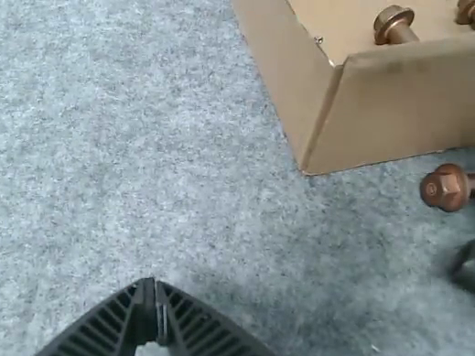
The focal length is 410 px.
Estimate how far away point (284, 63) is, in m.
0.180
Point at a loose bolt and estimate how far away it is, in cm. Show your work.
Location: (445, 186)
Edges: (447, 163), (447, 211)
Size in the image = 211 − 163 = 48 px
Actual size ≈ 2.1 cm
Distance from the camera = focal length × actual size / size in the image = 410 × 2.1 / 48 = 17.9 cm
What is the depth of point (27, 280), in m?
0.179
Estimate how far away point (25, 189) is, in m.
0.198
